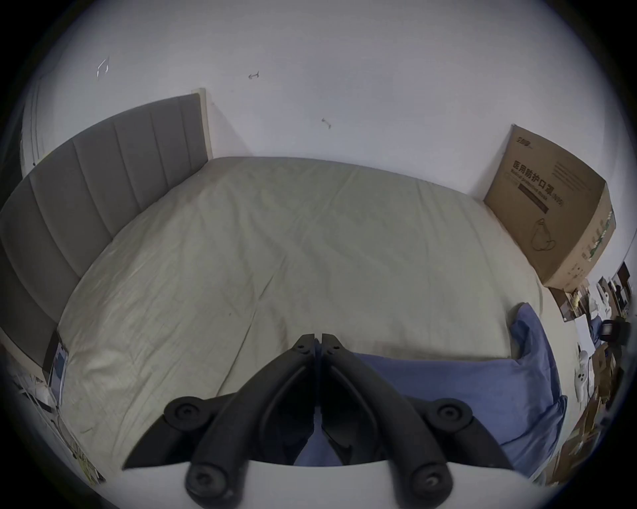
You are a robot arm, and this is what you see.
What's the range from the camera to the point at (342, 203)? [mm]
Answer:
500 millimetres
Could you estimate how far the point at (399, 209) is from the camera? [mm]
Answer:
512 millimetres
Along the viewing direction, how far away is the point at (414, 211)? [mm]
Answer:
514 millimetres
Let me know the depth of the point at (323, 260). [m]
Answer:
0.345 metres
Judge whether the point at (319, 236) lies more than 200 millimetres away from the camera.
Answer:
yes
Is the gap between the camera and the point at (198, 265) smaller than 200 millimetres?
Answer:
no
